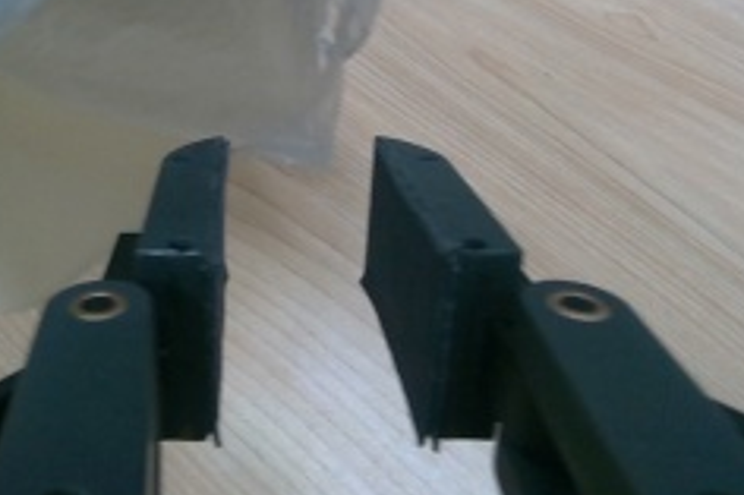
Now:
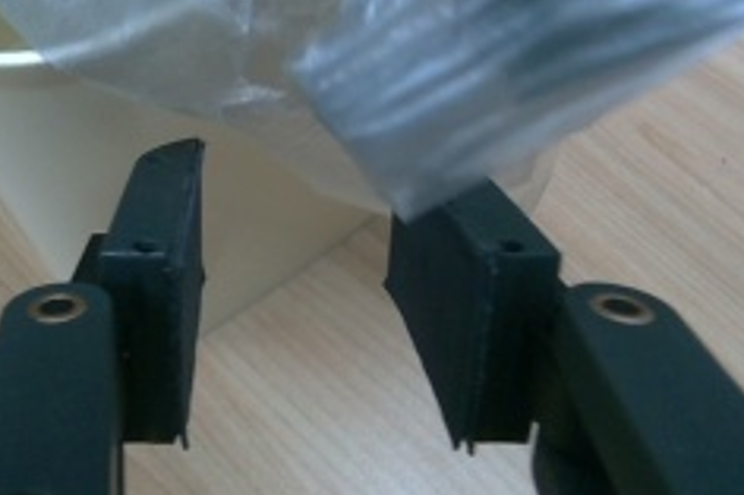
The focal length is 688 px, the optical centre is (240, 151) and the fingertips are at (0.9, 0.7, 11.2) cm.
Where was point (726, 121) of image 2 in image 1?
[548, 39]
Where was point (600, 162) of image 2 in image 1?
[434, 88]
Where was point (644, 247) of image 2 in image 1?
[473, 159]
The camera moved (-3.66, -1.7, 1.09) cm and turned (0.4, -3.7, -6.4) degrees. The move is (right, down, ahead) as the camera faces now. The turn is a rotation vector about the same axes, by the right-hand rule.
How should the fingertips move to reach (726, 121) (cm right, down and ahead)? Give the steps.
Match in image 1: (548, 39)
Lens distortion: small
Without the rotation = (548, 39) rotated by (-0.4, 3.7, 6.4) degrees = (613, 79)
Disparity in x = 613 - 726 = -113 px
Pixels from centre = 613 - 240 = 373 px
Depth = (focal length * move right - pixels from centre * move ahead) / disparity = (688 * (-3.66) - 373 * 1.09) / (-113) = (-2518.08 - 406.57) / (-113) = -2924.65 / (-113) = 25.9 cm
Right of the camera ~ 18.5 cm
Down from the camera ~ -1.1 cm
From the fingertips = (right, down, depth) - fingertips = (18.5, -1.1, 25.9) - (0.9, 0.7, 11.2) = (17.6, -1.8, 14.7) cm
Between the fingers? no
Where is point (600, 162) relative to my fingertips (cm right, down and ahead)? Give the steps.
Match in image 1: (434, 88)
Lens distortion: small
Without the rotation = (434, 88) rotated by (-0.4, 3.7, 6.4) degrees = (488, 117)
Disparity in x = 488 - 600 = -112 px
Pixels from centre = 488 - 240 = 248 px
Depth = (focal length * move right - pixels from centre * move ahead) / disparity = (688 * (-3.66) - 248 * 1.09) / (-112) = (-2518.08 - 270.32) / (-112) = -2788.4 / (-112) = 24.9 cm
Right of the camera = (x - centre x) * depth / focal length = (600 - 240) * 24.9 / 688 = 13.0 cm
Down from the camera = (y - centre y) * depth / focal length = (162 - 151) * 24.9 / 688 = 0.4 cm
From the fingertips = (right, down, depth) - fingertips = (13.0, 0.4, 24.9) - (0.9, 0.7, 11.2) = (12.1, -0.3, 13.7) cm
Between the fingers? no
